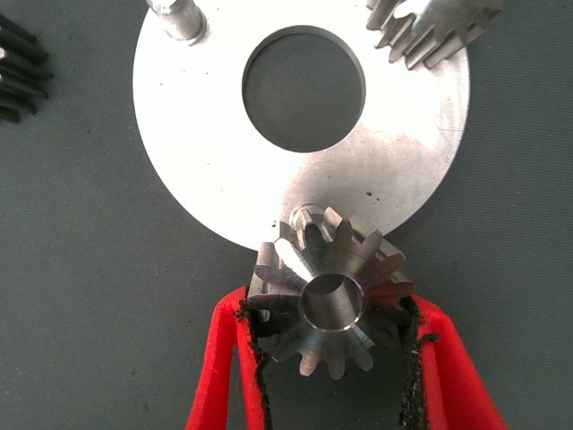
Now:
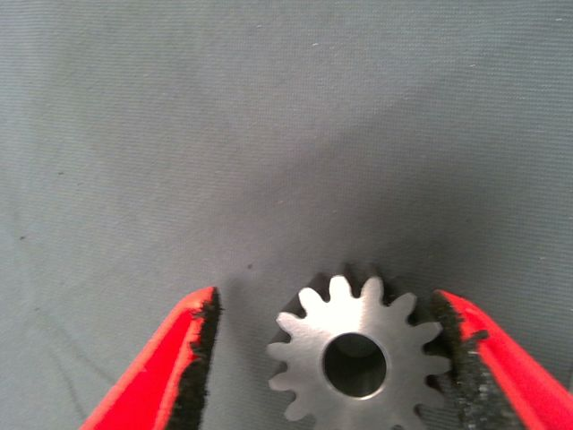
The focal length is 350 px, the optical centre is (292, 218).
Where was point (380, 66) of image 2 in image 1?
out of view
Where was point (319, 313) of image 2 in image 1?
moved
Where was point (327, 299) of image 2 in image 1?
on the gripper
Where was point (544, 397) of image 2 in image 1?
on the gripper
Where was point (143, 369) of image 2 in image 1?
on the gripper
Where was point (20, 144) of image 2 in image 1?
out of view
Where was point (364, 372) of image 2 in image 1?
on the gripper
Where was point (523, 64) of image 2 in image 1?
out of view
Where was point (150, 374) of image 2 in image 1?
on the gripper
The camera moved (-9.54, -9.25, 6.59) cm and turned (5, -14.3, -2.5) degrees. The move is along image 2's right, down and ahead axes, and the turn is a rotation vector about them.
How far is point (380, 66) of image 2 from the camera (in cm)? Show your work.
Same point in image 1: out of view, so can't triangulate
Depth ~ 10.0 cm
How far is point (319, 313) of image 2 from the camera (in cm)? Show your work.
Same point in image 1: it moved, so can't triangulate
Depth ~ 8.6 cm
